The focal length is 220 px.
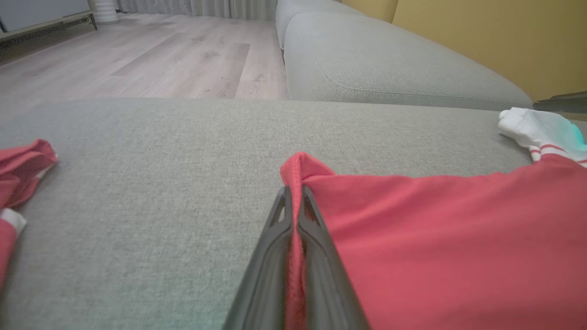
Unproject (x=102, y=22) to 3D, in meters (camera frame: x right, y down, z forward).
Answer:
(-1.948, -1.563, 2.167)

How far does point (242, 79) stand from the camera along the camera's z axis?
1.313 meters

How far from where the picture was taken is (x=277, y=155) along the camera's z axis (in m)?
0.182

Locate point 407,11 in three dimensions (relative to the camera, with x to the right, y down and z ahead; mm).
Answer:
(588, -850, 1128)

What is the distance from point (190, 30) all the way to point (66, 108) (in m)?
2.479

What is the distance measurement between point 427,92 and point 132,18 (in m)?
3.403

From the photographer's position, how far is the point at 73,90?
1050 millimetres

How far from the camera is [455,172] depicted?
0.586 feet

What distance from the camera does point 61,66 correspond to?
1276 mm

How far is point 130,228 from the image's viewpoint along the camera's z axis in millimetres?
124

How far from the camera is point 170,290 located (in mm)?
102

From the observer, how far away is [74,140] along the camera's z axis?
0.187m

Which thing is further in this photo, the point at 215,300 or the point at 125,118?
the point at 125,118

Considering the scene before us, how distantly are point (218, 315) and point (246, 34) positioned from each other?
268.1 cm

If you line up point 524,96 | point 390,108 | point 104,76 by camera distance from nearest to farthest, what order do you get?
point 390,108
point 524,96
point 104,76

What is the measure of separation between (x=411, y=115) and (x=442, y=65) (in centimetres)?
39.7

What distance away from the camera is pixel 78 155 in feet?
0.560

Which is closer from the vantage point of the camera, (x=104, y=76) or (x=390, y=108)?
(x=390, y=108)

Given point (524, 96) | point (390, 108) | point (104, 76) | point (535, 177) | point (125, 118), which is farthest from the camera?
point (104, 76)

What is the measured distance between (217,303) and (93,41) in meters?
2.480

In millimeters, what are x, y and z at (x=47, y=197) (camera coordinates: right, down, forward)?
(-160, 14, 137)

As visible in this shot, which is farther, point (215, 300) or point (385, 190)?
point (385, 190)

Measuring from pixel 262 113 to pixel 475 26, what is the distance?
3.062 feet
